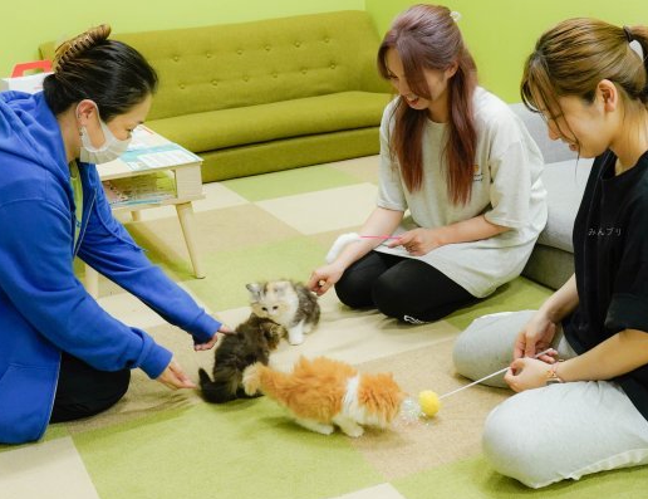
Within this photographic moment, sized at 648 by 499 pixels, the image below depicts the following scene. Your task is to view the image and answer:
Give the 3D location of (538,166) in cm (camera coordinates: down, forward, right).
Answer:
(-27, 287, 69)

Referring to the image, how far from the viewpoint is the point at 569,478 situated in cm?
193

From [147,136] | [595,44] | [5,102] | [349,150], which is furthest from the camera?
[349,150]

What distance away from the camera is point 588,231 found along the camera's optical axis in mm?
2003

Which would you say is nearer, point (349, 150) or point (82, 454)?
point (82, 454)

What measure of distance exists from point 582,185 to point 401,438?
137 centimetres

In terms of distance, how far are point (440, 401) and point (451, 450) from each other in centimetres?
20

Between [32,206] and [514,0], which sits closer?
[32,206]

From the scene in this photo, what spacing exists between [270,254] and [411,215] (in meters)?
0.74

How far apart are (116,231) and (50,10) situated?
3046 millimetres

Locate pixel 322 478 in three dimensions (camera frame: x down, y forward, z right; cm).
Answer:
(53, 204, 0)

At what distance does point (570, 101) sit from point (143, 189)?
6.36 ft

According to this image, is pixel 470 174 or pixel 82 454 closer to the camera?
pixel 82 454

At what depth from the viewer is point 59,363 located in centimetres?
224

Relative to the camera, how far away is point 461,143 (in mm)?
2647

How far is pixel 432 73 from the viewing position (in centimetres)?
251

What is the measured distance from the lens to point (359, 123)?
503cm

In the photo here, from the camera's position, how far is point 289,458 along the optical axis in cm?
213

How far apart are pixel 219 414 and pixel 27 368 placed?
509 millimetres

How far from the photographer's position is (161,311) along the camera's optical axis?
8.11ft

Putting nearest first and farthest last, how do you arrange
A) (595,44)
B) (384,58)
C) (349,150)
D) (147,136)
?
(595,44) < (384,58) < (147,136) < (349,150)

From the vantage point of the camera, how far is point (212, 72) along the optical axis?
519cm

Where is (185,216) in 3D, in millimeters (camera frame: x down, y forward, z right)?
(-123, 3336, -524)
